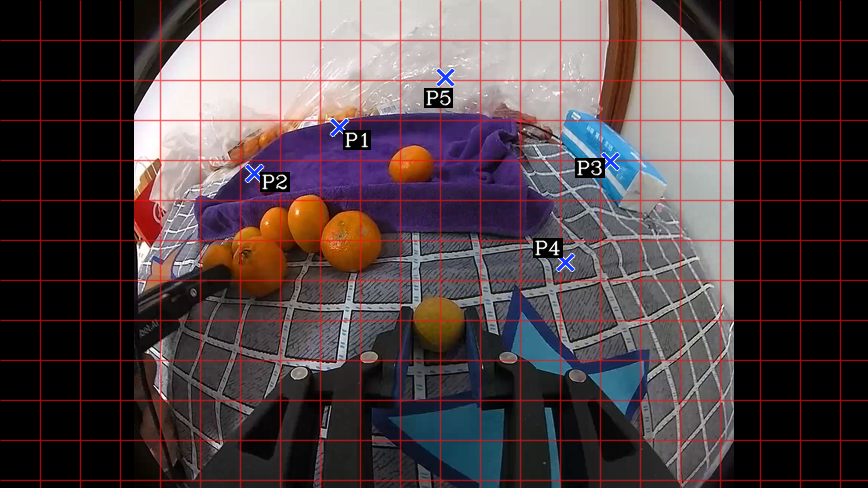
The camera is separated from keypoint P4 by 0.144 metres.
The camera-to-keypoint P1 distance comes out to 0.287 metres.
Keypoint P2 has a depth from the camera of 0.224 metres.
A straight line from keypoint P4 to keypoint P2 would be 0.366 metres long.
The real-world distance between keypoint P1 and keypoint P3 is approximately 0.370 metres.
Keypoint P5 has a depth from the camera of 0.260 metres.
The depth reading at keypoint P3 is 0.196 metres.
